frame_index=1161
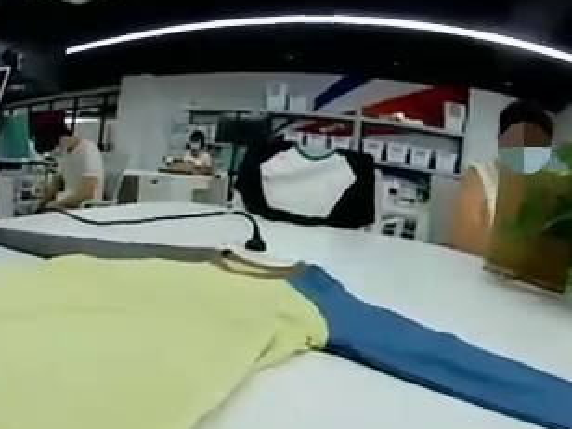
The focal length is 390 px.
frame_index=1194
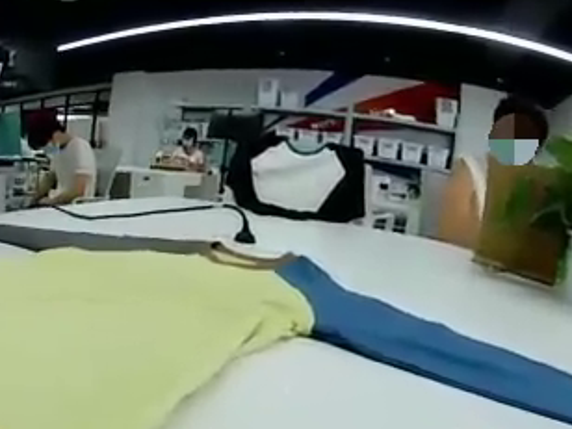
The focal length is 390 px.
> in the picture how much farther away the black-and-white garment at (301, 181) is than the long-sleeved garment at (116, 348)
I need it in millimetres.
1065 millimeters farther.
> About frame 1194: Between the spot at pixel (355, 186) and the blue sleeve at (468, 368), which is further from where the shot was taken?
The spot at pixel (355, 186) is the more distant one.
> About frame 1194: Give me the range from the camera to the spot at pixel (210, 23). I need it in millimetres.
The spot at pixel (210, 23) sits about 3999 millimeters away.
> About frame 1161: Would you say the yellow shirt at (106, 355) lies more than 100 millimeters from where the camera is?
Yep
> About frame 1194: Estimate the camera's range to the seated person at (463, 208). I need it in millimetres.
The depth is 1194 millimeters.
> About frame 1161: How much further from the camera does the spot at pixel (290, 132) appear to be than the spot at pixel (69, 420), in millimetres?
Looks like 5392 millimeters.
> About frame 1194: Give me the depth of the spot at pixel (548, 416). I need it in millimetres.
Approximately 209 millimeters.
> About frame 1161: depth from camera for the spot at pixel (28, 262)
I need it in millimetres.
423 millimeters, roughly.
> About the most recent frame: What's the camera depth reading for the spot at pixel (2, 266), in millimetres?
350 millimeters or so.
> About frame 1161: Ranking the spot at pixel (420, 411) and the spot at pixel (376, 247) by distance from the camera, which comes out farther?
The spot at pixel (376, 247).
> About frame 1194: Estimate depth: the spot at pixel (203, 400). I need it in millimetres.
Its depth is about 198 millimeters.
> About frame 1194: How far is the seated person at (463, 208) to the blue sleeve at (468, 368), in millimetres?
Approximately 1029 millimeters.
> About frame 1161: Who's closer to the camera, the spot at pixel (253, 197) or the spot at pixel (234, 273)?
The spot at pixel (234, 273), I think.
